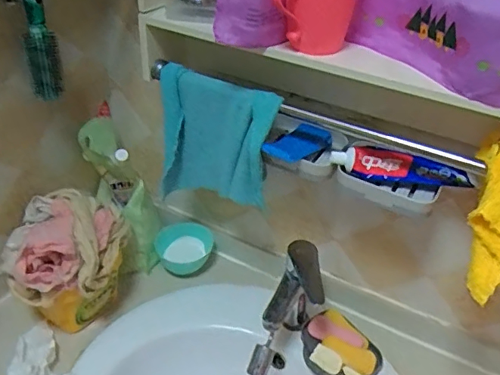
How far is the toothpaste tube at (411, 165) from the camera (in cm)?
62.2
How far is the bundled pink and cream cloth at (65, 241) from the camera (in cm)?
71.6
